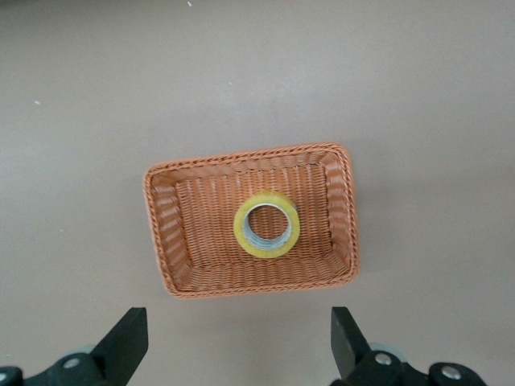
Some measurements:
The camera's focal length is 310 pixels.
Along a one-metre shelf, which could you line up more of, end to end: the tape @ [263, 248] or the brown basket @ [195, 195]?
The tape
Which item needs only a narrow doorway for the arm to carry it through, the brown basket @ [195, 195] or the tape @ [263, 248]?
The tape
